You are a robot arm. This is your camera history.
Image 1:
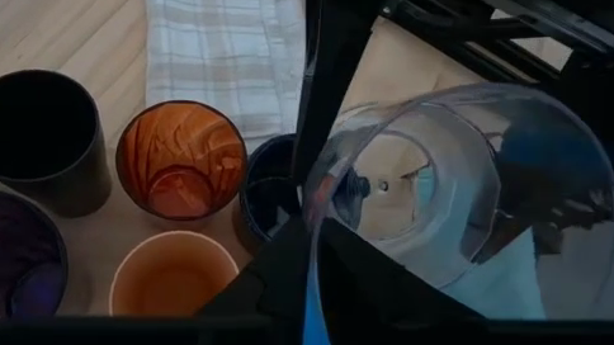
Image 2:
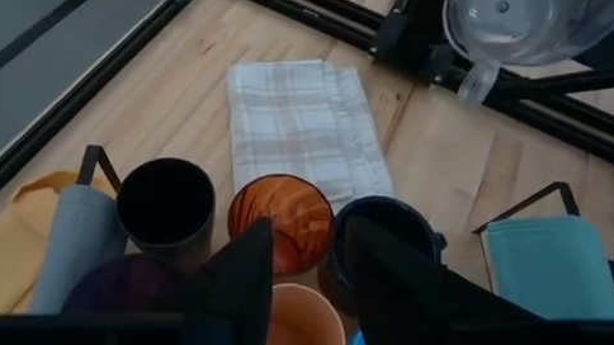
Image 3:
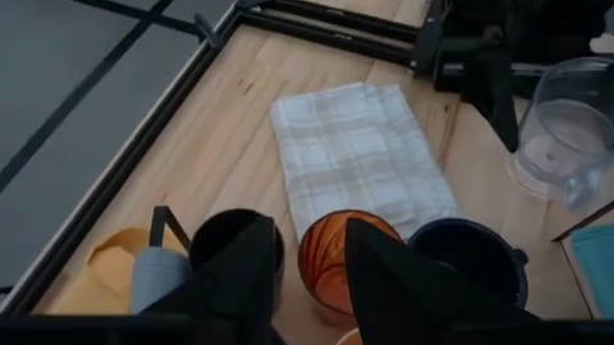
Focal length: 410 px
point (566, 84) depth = 30 centimeters
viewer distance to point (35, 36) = 201 centimeters
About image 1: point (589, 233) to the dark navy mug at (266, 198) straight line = 25 centimeters
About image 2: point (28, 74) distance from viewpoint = 155 centimeters
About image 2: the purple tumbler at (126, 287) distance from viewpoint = 27 centimeters
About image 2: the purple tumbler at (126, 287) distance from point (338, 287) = 19 centimeters
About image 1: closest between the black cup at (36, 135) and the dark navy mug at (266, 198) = The black cup
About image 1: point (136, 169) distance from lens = 31 centimeters
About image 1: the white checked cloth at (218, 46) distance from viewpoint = 48 centimeters
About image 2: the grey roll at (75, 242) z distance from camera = 28 centimeters
